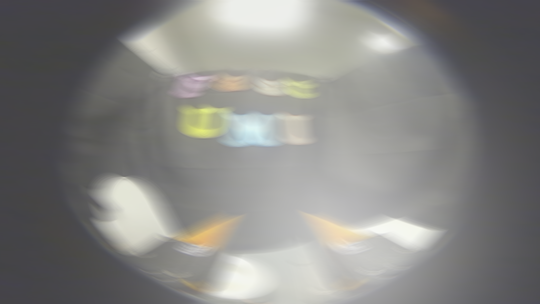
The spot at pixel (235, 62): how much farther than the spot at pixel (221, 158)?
89.0 cm
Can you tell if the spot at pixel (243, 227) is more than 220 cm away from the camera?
Nope
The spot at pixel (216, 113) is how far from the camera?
110.3 cm
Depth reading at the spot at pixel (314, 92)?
134.4 cm
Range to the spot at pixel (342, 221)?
89.6 cm
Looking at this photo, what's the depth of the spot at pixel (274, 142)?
113.6 cm
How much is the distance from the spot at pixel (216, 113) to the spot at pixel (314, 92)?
107.2 cm
